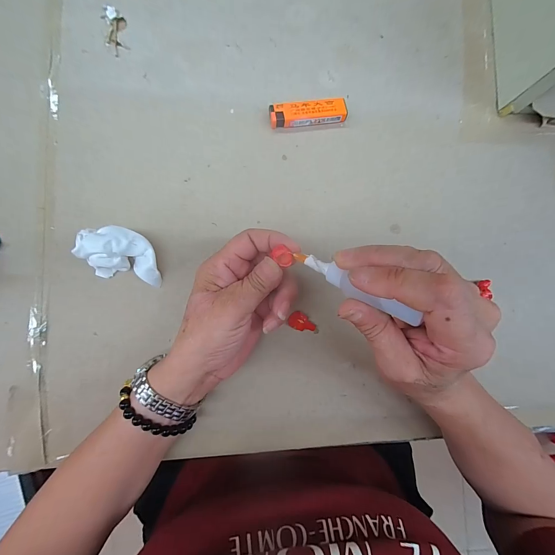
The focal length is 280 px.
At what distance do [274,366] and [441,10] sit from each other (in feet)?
1.443

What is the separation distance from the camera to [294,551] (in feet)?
0.589

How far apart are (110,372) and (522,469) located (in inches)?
14.39

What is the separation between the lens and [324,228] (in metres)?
0.290

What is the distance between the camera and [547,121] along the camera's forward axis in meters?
0.318

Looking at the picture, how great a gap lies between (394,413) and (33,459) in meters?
0.342

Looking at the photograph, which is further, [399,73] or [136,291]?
[399,73]

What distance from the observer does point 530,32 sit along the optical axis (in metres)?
0.289

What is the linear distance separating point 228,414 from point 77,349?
0.153 meters

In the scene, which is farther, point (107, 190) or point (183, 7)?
point (183, 7)

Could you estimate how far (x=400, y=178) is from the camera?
30.3 centimetres

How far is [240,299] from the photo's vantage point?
0.205 metres

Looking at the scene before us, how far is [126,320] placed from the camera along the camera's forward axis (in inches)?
10.57

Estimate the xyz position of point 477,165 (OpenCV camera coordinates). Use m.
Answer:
(0.220, -0.123, 0.310)

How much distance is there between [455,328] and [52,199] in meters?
0.347

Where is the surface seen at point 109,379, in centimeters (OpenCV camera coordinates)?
(-15.6, 9.5, 26.2)

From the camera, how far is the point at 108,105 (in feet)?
0.939

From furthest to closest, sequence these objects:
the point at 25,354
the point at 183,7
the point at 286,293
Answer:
the point at 183,7 > the point at 25,354 > the point at 286,293

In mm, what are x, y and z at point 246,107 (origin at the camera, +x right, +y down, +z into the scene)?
(-33, -182, 301)

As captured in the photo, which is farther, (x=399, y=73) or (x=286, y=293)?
(x=399, y=73)

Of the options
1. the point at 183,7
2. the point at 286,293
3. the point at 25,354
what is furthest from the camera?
the point at 183,7

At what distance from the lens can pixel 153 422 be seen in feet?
0.716

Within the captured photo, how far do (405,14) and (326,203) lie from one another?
0.798 ft
